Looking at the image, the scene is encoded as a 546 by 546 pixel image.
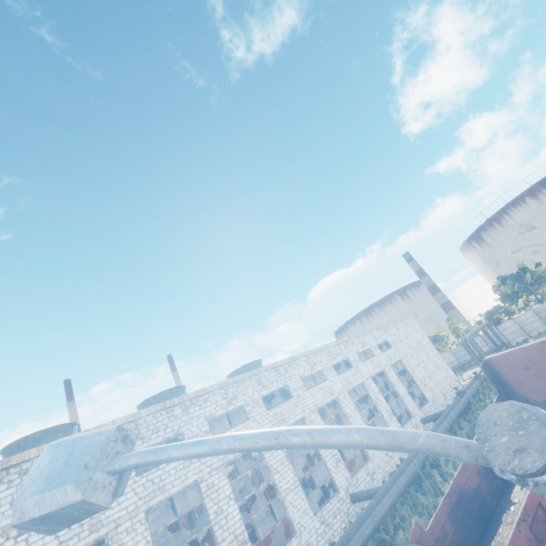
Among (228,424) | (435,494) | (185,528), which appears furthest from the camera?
(228,424)

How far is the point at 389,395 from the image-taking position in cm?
3735

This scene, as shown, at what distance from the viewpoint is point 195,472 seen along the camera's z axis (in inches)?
646

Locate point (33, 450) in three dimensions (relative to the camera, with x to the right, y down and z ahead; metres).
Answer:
(-10.55, 7.88, 13.19)

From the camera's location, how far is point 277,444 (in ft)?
3.83

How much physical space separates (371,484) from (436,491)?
6379 mm

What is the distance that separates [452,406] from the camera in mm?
28911

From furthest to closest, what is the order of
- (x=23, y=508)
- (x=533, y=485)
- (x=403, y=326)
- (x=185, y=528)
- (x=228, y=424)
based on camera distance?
1. (x=403, y=326)
2. (x=228, y=424)
3. (x=185, y=528)
4. (x=23, y=508)
5. (x=533, y=485)

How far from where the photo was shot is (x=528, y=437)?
987mm

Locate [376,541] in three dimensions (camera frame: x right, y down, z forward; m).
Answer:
(5.36, 14.02, 15.63)

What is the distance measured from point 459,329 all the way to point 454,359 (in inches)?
224

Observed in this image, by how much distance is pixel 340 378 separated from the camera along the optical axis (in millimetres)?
27561

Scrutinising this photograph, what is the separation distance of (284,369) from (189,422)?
29.1ft

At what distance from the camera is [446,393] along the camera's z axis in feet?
120

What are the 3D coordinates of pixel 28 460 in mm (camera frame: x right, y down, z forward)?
(-10665, 8264, 13075)

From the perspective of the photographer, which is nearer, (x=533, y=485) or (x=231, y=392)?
(x=533, y=485)

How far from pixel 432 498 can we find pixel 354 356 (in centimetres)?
1496

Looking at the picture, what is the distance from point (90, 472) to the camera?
1.57m

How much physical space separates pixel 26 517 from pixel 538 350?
12614 millimetres

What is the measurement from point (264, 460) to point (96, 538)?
944 cm

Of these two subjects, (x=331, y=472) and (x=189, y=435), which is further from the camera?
(x=331, y=472)

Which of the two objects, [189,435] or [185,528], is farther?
[185,528]

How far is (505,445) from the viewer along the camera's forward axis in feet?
3.38
